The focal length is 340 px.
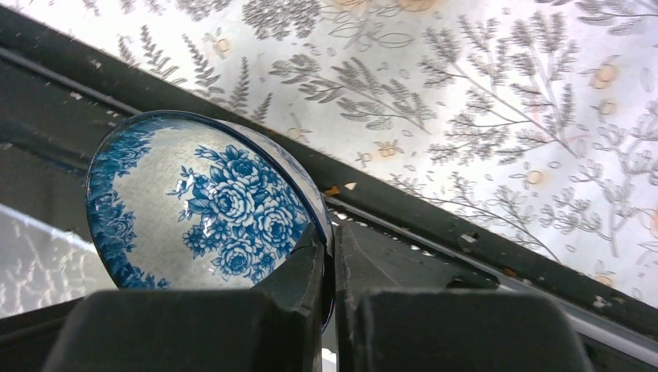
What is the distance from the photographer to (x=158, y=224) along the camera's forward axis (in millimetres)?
171

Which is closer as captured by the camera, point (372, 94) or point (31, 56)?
point (372, 94)

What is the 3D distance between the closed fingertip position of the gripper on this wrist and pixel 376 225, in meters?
0.10

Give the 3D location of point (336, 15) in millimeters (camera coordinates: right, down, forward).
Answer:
(3, -106, 203)

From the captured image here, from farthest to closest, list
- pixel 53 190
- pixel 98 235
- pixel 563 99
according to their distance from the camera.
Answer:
pixel 53 190, pixel 563 99, pixel 98 235

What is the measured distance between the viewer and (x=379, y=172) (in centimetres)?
22.8

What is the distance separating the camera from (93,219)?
0.15 metres

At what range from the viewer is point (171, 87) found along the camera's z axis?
235mm

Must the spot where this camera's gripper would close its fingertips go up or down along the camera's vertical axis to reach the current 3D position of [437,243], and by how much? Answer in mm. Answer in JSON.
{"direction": "down", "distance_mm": 22}

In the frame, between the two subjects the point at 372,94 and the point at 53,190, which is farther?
the point at 53,190

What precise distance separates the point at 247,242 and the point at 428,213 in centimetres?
13.0

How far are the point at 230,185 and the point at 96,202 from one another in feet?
0.20

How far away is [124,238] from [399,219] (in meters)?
0.17

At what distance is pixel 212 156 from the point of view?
16.2 cm

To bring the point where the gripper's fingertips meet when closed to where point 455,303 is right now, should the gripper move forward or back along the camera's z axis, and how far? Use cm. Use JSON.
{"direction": "back", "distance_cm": 11.7}

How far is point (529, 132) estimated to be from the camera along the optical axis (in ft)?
0.68

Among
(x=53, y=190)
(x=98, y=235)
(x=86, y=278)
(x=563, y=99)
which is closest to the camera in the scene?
(x=98, y=235)

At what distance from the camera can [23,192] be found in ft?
0.90

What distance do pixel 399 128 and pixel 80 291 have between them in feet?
1.03

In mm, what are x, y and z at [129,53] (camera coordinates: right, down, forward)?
(-139, -94, 229)

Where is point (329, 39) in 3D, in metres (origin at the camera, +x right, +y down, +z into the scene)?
(-0.002, -0.094, 0.207)

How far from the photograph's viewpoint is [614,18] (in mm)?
183

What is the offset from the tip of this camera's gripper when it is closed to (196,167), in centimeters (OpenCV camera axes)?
(-6.6, -3.0, 1.5)

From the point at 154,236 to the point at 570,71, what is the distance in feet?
0.82

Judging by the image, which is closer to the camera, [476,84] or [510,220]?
[476,84]

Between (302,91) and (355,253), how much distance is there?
14.4 centimetres

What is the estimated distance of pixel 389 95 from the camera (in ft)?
0.70
